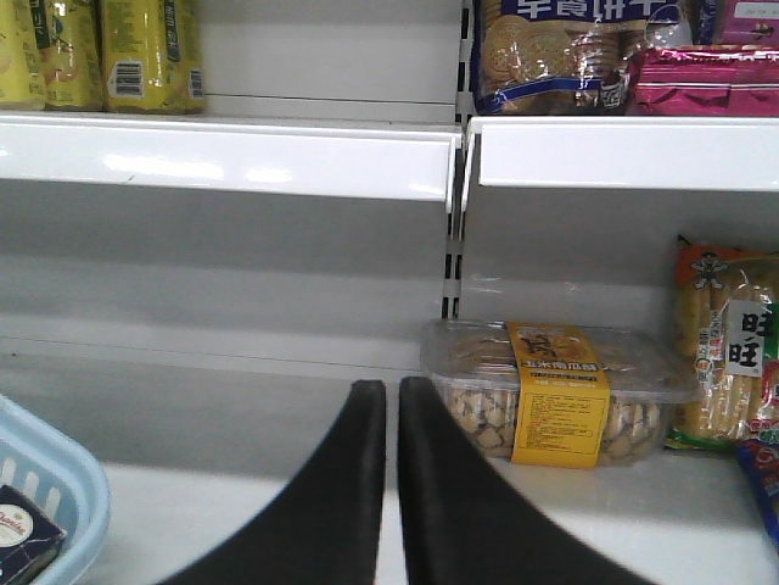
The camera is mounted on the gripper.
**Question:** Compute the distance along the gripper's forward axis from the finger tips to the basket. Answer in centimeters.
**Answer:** 18.4 cm along the approach axis.

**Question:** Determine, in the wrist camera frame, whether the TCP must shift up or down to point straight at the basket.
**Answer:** Go down.

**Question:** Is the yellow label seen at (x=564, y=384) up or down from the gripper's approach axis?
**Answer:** Go down.

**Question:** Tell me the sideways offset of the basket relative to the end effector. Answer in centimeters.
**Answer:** Around 19.3 cm to the left.

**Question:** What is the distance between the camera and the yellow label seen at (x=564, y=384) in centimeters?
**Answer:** Roughly 50.4 cm from the viewpoint.

